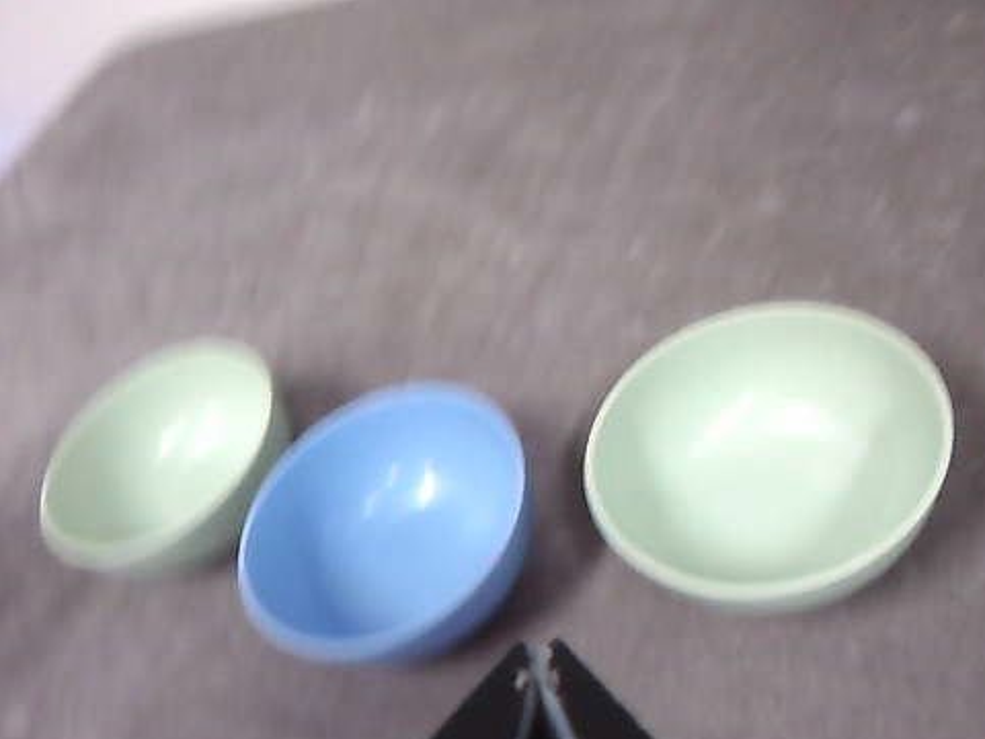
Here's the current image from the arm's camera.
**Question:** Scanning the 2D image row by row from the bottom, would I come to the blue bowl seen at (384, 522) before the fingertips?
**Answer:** no

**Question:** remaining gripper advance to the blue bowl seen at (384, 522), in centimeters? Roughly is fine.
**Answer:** 31 cm

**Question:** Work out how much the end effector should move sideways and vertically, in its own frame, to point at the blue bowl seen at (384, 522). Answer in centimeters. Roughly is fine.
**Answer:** left: 8 cm, down: 11 cm

